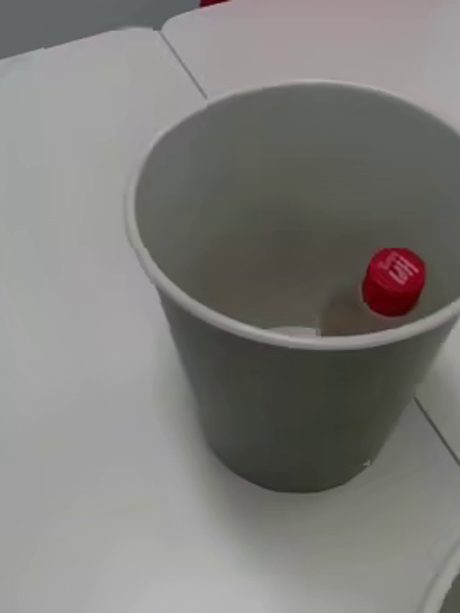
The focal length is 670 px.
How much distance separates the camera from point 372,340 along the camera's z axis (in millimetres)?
307

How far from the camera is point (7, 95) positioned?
2.623ft

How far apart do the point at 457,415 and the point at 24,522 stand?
1.126 ft

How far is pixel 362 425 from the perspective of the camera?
0.398 metres

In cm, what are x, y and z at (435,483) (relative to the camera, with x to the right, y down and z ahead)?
(15.4, 13.3, 49.2)

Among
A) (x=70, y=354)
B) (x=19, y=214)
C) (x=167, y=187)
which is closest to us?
(x=167, y=187)

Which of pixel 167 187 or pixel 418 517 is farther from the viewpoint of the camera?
pixel 418 517

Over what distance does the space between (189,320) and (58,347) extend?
27.5 cm

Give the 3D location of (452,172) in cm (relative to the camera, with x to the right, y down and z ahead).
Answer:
(13.7, -8.2, 41.8)

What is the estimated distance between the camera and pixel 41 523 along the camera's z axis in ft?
1.553

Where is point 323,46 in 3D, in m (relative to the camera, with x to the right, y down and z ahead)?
(0.117, -0.325, 0.865)

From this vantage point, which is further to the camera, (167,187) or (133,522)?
(133,522)

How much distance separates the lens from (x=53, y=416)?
1.742 ft

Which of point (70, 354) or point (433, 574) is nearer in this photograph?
point (433, 574)

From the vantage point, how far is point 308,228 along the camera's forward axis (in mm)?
509

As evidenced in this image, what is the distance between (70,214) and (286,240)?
0.262 m

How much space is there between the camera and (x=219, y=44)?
2.842 ft

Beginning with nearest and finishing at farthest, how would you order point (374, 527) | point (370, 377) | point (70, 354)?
point (370, 377)
point (374, 527)
point (70, 354)

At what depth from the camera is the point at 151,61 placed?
842 mm

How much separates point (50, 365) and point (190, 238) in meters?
0.186

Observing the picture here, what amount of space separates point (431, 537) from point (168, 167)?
12.33 inches

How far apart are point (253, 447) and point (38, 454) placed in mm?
182

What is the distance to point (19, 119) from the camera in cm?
77.2
